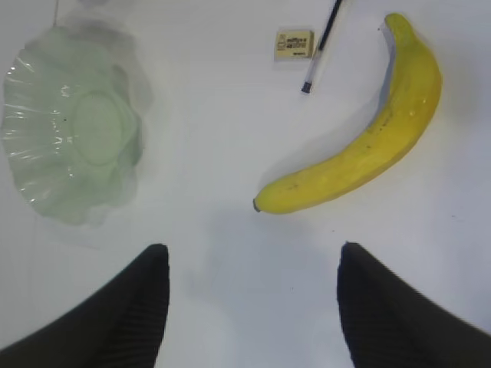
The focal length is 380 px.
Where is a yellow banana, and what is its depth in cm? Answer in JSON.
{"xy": [368, 138], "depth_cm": 28.2}
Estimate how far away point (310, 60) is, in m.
0.33
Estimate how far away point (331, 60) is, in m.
0.33
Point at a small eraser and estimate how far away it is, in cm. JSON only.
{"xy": [293, 45], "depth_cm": 32.9}
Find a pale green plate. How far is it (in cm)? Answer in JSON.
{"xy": [31, 176], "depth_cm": 47.2}
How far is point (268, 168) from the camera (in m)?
0.37
